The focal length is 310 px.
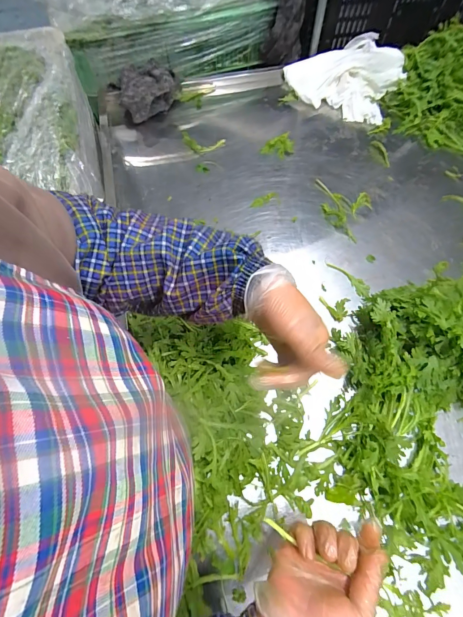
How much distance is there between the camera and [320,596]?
0.831ft

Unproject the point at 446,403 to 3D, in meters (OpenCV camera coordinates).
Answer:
(0.299, 0.132, 0.437)

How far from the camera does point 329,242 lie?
22.84 inches

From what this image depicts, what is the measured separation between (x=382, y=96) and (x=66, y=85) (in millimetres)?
692

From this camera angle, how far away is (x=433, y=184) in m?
0.644

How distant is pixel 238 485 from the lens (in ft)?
1.298

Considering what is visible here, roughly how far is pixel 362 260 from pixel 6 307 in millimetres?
542

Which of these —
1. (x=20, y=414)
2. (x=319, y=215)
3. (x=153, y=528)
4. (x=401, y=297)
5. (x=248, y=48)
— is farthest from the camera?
(x=248, y=48)

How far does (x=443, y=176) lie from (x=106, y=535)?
31.90 inches

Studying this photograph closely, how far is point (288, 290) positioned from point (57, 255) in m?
0.197

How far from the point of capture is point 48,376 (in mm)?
168

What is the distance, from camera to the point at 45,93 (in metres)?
0.519

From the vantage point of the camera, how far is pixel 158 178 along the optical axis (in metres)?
0.671

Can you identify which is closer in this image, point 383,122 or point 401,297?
point 401,297

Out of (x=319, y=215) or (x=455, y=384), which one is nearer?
(x=455, y=384)

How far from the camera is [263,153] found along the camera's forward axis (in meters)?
0.692

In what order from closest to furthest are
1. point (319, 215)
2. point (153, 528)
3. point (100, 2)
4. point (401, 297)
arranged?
point (153, 528) < point (401, 297) < point (319, 215) < point (100, 2)

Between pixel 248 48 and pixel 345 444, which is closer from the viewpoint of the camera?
pixel 345 444

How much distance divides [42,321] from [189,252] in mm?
160

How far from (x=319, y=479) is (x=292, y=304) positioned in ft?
0.868

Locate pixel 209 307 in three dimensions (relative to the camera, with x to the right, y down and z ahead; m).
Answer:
(-0.022, -0.001, 0.319)

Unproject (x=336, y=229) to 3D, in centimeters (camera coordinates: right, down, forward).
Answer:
(19.8, -15.0, 59.3)

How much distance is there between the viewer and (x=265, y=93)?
2.733 ft
